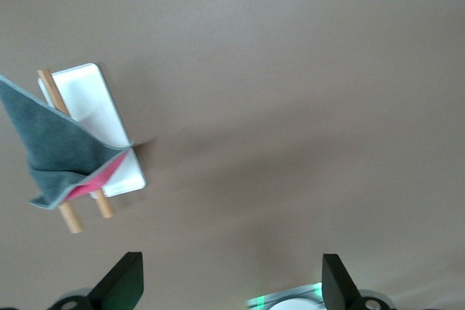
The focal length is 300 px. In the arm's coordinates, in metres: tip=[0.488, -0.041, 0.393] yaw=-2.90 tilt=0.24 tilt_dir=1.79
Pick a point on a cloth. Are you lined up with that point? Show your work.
Cloth: at (68, 159)
Spot straight below the gripper: (247, 106)
Error right in the image ≈ -0.260 m
Error up in the image ≈ -0.046 m
Image right, in the arm's axes = (cos(yaw), sin(yaw)) = (cos(-2.90), sin(-2.90)) = (-0.971, -0.239)
Image up, in the arm's axes = (-sin(yaw), cos(yaw)) = (0.239, -0.971)
Move = error right × image right + error up × image up = -0.260 × (-0.971, -0.239) + (-0.046) × (0.239, -0.971) = (0.241, 0.107) m
Goal = tip + move = (0.488, -0.041) + (0.241, 0.107) = (0.729, 0.066) m
Distance to move = √(0.241² + 0.107²) = 0.264 m
Lined up (within 0.02 m)? 0.264 ≥ 0.02, so no
